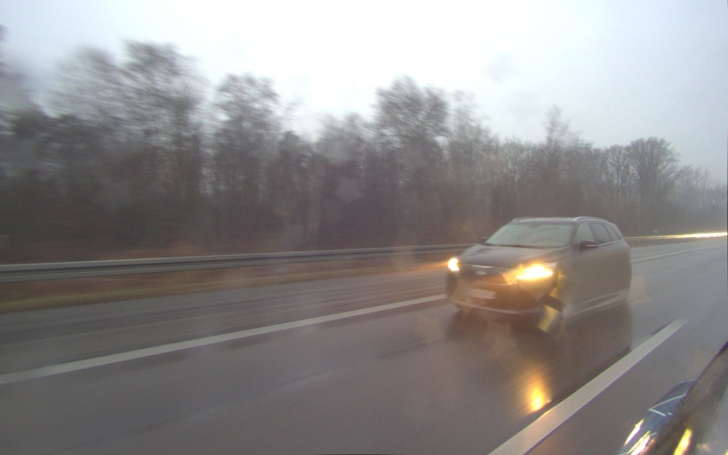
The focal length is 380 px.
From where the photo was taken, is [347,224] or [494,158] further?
[494,158]

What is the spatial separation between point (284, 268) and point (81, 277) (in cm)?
1408

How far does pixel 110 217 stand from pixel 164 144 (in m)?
16.1

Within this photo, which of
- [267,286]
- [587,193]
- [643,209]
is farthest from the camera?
[643,209]

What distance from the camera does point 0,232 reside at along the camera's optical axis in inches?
400

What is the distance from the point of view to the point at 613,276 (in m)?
6.45

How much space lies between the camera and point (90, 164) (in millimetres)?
32340

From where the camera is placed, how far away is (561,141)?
45.4m

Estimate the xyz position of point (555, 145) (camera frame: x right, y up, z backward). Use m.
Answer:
(23.93, 9.07, -45.84)

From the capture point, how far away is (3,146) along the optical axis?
9958 millimetres

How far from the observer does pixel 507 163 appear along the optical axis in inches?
2894

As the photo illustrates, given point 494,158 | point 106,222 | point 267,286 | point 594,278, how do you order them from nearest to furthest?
point 594,278 < point 267,286 < point 106,222 < point 494,158

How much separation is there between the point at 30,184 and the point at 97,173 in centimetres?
2520

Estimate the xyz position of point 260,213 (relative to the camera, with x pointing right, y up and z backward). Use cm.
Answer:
(-1421, 132, -5424)

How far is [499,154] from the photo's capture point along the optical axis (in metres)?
75.3

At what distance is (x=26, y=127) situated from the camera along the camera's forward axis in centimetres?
1009

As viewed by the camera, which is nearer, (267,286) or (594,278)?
(594,278)

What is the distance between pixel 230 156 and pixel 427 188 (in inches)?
1166

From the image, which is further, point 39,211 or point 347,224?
point 347,224

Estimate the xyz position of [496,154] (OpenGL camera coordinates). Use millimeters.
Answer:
(27680, 13296, -75713)

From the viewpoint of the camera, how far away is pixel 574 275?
19.6ft

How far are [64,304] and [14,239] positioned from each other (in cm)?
511

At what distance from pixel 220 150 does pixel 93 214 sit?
86.3ft
